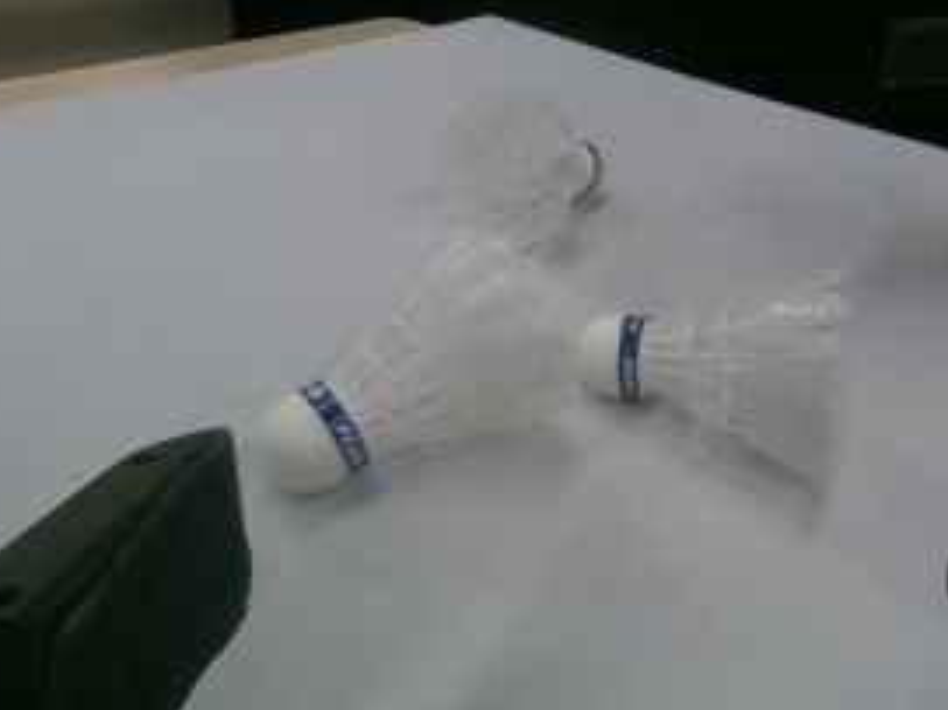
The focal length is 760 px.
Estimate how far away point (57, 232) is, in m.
0.28
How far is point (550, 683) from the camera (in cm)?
16.7
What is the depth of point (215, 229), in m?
0.30
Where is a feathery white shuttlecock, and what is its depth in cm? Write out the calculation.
Position in the image: (519, 166)
Edge pixels: (458, 117), (564, 223)
Apparent size = sqrt((564 - 458)^2 + (223 - 117)^2) = 150 px
Physical size ≈ 6.4 cm
Distance from the camera = focal length * physical size / apparent size = 760 * 6.4 / 150 = 32.4 cm
